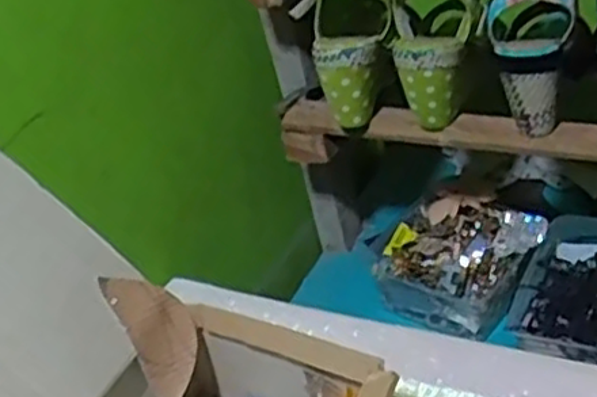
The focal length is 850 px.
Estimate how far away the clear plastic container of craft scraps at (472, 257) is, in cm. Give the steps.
Endpoints: (492, 201), (427, 326)
True size ≈ 16.0 cm
Size in the image = √((492 - 427)² + (326 - 201)²) = 141 px
Distance = focal length · true size / size in the image = 850 · 16.0 / 141 = 96.5 cm
